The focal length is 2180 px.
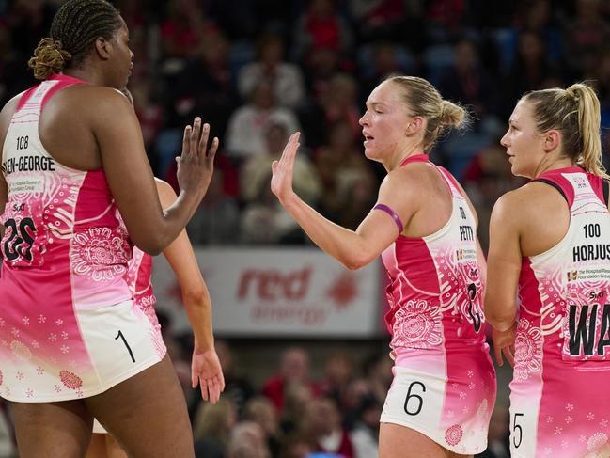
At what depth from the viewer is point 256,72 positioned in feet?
78.2

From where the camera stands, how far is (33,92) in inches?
282

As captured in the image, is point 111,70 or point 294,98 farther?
point 294,98

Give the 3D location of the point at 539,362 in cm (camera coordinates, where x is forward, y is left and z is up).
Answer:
(778, -83, -48)

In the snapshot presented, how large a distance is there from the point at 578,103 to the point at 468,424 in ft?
4.14

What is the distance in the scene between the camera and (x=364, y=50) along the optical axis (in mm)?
24844

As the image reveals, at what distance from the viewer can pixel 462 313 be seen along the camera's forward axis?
8.21 metres

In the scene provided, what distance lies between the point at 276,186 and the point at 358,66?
55.0 feet

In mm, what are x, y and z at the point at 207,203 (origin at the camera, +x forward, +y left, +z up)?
(20406, 913, 237)

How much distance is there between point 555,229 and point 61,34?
186 centimetres

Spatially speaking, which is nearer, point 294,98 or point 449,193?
point 449,193

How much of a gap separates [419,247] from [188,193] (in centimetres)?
122

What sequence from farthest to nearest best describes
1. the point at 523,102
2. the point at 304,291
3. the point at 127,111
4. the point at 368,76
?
the point at 368,76, the point at 304,291, the point at 523,102, the point at 127,111

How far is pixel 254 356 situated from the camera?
20.1 m

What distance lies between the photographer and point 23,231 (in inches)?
277

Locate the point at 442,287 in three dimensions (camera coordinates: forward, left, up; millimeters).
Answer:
(8164, -513, -218)

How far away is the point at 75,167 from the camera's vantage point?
6.91m

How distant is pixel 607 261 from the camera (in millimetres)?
7746

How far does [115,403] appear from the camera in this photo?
697cm

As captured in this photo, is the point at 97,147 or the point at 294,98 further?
the point at 294,98

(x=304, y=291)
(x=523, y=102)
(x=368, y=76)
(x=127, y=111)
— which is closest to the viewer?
(x=127, y=111)

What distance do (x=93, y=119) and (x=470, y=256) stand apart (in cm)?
209

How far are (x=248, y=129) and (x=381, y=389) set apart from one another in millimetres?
5305
